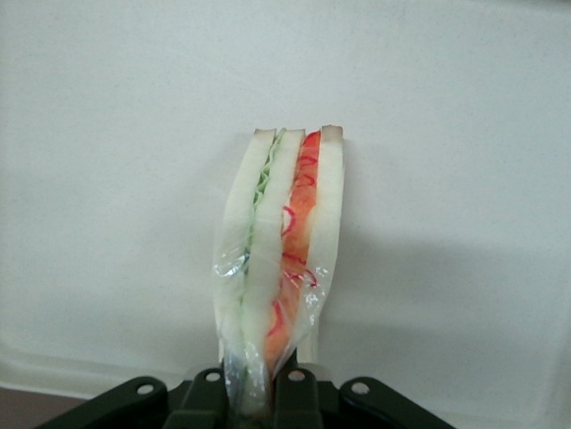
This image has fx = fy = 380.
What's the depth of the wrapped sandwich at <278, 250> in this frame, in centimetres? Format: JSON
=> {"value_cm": 13.4}
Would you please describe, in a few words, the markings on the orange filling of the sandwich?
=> Curved red lines
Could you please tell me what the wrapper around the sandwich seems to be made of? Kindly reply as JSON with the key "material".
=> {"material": "clear plastic"}
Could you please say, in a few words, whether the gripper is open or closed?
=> Mostly closed, near the sandwich's lower end
